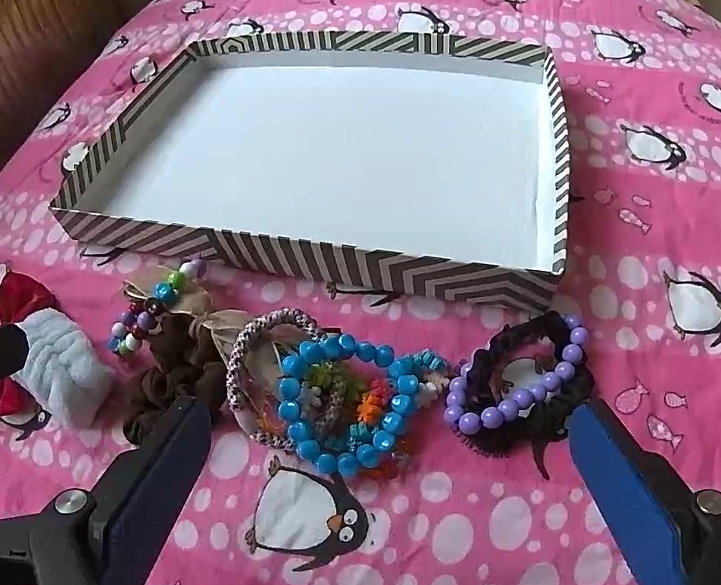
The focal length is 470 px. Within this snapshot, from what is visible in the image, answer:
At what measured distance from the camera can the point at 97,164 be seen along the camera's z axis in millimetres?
312

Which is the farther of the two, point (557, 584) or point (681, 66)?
point (681, 66)

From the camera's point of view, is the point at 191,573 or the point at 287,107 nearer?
the point at 191,573

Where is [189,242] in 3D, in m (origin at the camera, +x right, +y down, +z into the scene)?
(-0.098, -0.028, 0.254)

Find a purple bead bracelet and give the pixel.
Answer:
(507,390)

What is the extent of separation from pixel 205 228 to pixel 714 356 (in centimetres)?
28.6

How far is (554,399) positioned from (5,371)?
232mm

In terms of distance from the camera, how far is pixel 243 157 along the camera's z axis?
32.5 cm

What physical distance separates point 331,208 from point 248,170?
0.247 feet

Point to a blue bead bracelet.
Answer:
(348, 405)

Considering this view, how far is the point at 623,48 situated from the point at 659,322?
0.967 feet

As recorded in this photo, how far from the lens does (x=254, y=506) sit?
0.636 ft

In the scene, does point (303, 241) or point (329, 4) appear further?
point (329, 4)

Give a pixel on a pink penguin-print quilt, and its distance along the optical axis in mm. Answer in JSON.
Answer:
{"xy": [644, 329], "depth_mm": 217}

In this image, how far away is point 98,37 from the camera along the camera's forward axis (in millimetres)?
610

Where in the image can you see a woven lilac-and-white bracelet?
(265,352)

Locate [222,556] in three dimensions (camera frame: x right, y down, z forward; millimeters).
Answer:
(-63, 120, 181)

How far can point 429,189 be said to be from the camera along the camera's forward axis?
0.938 feet

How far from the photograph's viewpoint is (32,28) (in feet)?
1.550

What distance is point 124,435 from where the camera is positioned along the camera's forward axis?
21.1 cm

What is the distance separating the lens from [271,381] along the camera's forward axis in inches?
7.67
